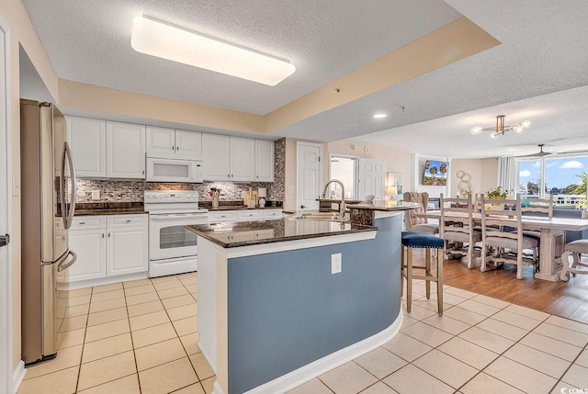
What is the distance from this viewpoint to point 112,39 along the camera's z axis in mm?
2336

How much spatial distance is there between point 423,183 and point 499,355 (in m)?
7.58

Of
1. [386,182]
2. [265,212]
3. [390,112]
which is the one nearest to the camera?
[390,112]

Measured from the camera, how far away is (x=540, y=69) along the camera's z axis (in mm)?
2236

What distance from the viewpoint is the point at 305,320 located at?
1778 millimetres

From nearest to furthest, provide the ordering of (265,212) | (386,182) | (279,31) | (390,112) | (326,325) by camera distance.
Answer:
(326,325), (279,31), (390,112), (265,212), (386,182)

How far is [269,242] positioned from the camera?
1.57 m

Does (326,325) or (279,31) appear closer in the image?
(326,325)

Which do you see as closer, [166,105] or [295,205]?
[166,105]

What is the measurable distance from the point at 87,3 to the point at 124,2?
0.83ft

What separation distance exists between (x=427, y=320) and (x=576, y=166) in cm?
923

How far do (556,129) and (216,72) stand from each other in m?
6.33

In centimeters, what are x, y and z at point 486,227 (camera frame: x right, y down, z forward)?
(306, 48, 450)

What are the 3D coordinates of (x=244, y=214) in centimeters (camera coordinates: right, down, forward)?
(-80, 28, 459)

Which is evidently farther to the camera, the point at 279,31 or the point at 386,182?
the point at 386,182

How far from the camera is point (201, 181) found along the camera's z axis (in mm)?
4359

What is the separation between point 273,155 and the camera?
16.9 ft

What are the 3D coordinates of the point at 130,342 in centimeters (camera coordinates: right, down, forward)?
(-128, 114, 221)

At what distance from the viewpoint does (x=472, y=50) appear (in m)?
2.05

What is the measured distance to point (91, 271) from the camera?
11.2 ft

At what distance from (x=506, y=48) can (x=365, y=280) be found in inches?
75.0

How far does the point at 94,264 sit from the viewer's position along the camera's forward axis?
11.3 feet

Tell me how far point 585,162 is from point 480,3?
974 cm
